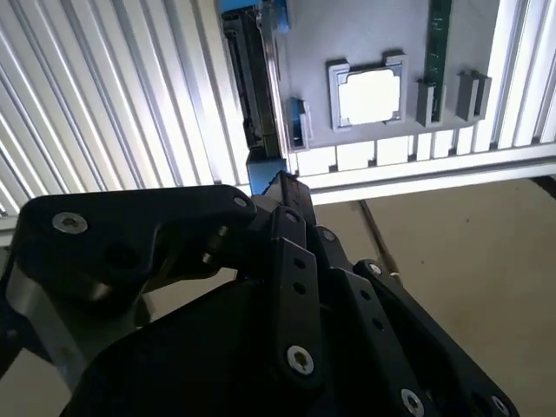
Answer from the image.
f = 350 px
> Where along the depth axis is the surface at x=70, y=60, counting from the camera?
[a] 0.298 metres [b] 0.088 metres [c] 0.162 metres
[a] 0.298 metres
> How far do you reckon the surface at x=70, y=60 is from the surface at x=294, y=248?
[a] 0.087 metres [b] 0.305 metres [c] 0.163 metres
[b] 0.305 metres
> How far is the surface at x=83, y=249 from where the picture was taken?
[a] 0.101 metres [b] 0.069 metres [c] 0.047 metres
[b] 0.069 metres
> The surface at x=61, y=348 is how far from the camera?
[a] 0.065 metres [b] 0.139 metres [c] 0.030 metres [d] 0.300 metres
[a] 0.065 metres
> Is the surface at x=237, y=320 nearer to the point the photo was taken from than the surface at x=294, y=248?
[a] Yes [b] No
[a] Yes
> Check whether the distance from the camera to the surface at x=35, y=164 is below 0.3 metres.
[a] Yes [b] No
[b] No
